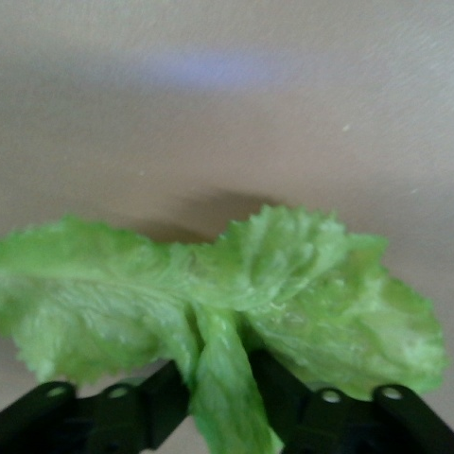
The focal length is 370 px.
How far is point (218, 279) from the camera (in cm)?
11.6
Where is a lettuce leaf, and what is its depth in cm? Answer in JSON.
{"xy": [96, 300], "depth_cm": 11.8}
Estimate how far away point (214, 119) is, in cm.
11.7
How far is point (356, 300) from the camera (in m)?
0.116
